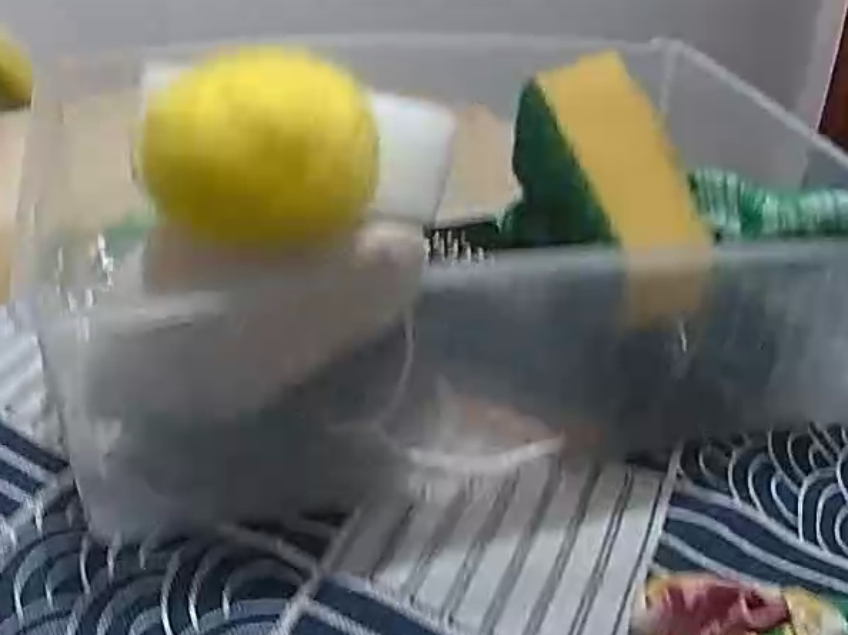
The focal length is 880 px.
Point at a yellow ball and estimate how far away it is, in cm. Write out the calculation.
Pixel: (260, 141)
Opposite edges: (139, 148), (377, 148)
Size in the image = 377 − 139 = 238 px
Physical size ≈ 4.5 cm
Distance from the camera = focal length × physical size / size in the image = 880 × 4.5 / 238 = 16.6 cm
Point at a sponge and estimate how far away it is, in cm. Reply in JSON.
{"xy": [594, 161], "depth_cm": 20.4}
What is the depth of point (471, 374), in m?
0.196
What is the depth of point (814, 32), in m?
1.892
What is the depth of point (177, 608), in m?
0.198
